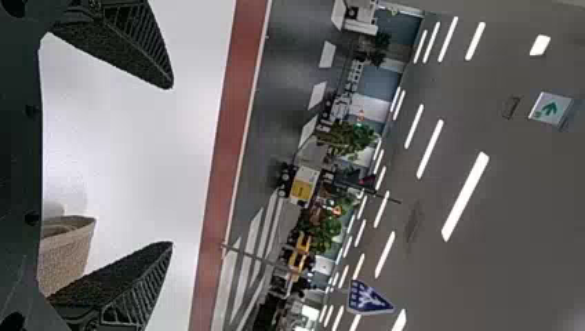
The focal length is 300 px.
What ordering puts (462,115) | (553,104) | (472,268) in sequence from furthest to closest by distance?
(462,115) → (472,268) → (553,104)

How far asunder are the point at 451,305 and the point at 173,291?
12.058ft

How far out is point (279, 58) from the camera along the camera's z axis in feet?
11.970

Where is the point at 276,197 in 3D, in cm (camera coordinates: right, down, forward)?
(-32.1, 67.5, 600.8)

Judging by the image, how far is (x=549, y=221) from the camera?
2.278 meters

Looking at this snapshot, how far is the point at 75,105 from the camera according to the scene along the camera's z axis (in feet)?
0.873

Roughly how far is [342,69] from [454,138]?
6512 millimetres

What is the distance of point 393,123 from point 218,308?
9.699 metres

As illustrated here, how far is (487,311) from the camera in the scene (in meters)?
2.677

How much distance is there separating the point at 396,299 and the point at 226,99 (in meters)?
4.590

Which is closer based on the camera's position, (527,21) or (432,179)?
(527,21)

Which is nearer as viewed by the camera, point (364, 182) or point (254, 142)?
point (254, 142)

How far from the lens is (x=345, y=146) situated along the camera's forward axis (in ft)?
29.394

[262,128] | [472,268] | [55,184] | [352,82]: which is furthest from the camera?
[352,82]

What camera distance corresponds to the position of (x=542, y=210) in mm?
2389

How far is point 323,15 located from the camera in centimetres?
527.9

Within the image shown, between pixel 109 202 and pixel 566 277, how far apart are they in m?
2.720

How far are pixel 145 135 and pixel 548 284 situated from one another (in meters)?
2.808

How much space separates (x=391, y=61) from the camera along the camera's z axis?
13943 millimetres

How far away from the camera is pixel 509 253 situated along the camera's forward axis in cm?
262.7

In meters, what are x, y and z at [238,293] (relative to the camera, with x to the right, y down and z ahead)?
(-0.967, 2.283, 5.271)

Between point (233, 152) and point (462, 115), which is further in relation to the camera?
point (462, 115)

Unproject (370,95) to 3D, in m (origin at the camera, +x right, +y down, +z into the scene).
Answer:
(3.795, -3.343, 14.571)
